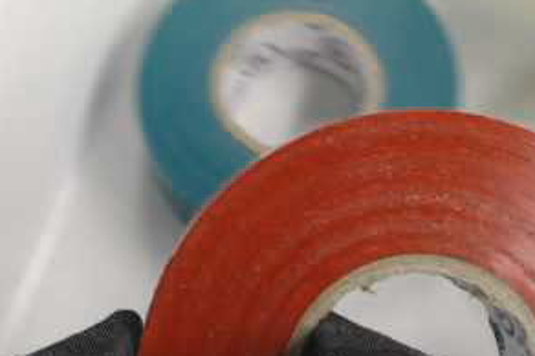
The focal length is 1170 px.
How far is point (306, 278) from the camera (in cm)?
14.3
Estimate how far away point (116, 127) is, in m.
0.271
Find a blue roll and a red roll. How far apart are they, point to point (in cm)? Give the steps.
Blue roll: pixel (361, 28), depth ~ 25.4 cm
Red roll: pixel (464, 188), depth ~ 14.1 cm
Difference in the image plane ~ 4.6 cm
Depth difference = 25.4 - 14.1 = 11.3 cm
Straight-line distance = sqrt(difference in the image plane**2 + depth difference**2) = sqrt(4.6**2 + 11.3**2) = 12.2 cm
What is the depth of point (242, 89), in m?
0.265
